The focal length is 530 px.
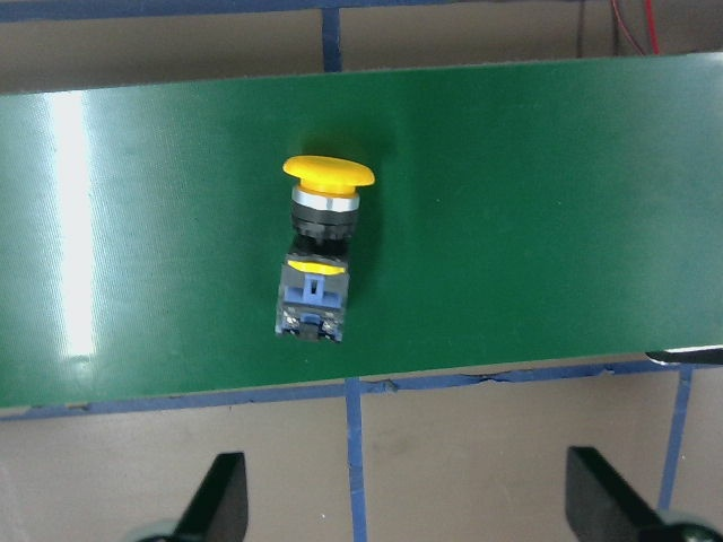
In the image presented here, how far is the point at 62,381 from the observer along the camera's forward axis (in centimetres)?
26.3

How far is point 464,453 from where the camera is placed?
15.02 inches

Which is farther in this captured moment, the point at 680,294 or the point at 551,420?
the point at 551,420

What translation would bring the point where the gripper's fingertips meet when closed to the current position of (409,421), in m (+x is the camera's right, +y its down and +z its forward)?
(0.020, 0.049, 0.210)

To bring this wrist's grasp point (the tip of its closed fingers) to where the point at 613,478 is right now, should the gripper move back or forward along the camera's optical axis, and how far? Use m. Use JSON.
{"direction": "back", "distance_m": 0.035}

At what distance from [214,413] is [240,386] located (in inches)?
4.06

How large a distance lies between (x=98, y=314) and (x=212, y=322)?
54 mm

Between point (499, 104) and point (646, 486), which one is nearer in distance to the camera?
point (499, 104)

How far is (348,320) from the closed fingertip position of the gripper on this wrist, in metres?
0.11

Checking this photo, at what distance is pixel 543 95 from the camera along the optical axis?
241 mm

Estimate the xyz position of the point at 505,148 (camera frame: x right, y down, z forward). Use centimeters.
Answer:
(6.7, -5.8, 24.7)

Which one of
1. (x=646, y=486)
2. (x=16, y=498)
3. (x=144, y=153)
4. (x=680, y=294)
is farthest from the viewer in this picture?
(x=646, y=486)

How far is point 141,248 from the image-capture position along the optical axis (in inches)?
9.78

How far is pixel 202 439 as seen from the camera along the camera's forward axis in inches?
14.28

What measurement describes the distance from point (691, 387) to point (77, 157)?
0.41m

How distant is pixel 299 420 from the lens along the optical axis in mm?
364

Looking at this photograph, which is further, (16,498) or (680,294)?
(16,498)

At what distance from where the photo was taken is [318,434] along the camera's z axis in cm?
36.8

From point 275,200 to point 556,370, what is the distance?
0.24 m

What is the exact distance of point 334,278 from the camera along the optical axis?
231 millimetres

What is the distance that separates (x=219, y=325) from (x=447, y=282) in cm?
11.6

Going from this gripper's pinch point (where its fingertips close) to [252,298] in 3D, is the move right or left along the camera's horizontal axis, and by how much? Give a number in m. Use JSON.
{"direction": "left", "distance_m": 0.067}

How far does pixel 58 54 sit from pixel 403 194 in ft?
0.67

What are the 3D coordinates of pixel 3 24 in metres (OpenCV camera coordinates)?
(-0.192, -0.132, 0.277)

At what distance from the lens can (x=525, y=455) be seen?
386mm

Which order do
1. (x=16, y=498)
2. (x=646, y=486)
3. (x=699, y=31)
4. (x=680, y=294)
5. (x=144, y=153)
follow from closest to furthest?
(x=144, y=153) → (x=680, y=294) → (x=699, y=31) → (x=16, y=498) → (x=646, y=486)

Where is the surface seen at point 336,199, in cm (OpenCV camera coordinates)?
(-1.2, -3.1, 22.7)
